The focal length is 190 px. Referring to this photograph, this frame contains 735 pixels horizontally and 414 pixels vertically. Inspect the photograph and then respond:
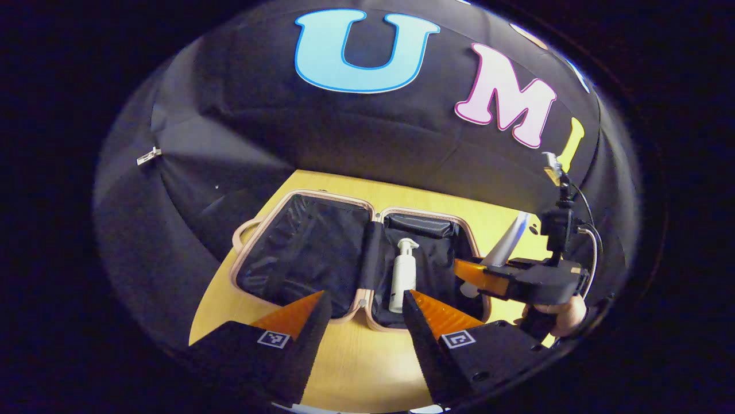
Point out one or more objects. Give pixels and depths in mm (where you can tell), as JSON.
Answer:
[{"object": "wooden table", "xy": [356, 363]}, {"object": "tube", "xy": [508, 241], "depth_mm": 252}, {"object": "pink suitcase", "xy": [252, 248], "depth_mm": 318}, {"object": "white pump bottle", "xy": [402, 276], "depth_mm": 346}]

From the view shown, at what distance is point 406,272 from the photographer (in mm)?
352

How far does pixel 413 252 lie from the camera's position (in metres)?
0.43

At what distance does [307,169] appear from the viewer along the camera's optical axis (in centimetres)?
57.8

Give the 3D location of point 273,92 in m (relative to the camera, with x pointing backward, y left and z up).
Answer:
(-0.326, 0.235, 0.342)

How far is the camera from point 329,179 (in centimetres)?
60.9

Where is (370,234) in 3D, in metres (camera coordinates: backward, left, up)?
(-0.396, -0.008, -0.055)

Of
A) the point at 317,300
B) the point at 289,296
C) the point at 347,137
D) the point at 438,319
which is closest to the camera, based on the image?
the point at 438,319

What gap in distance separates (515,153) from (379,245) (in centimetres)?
53.7

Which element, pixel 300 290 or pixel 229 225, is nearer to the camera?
pixel 300 290

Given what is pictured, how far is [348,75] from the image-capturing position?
301 mm

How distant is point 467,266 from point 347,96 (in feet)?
1.59

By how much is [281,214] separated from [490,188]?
68.4cm

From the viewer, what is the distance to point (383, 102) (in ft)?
1.18

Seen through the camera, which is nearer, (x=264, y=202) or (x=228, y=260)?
(x=228, y=260)

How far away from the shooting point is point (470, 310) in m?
0.29

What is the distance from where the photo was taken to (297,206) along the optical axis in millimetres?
460

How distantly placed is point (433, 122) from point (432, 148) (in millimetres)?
90
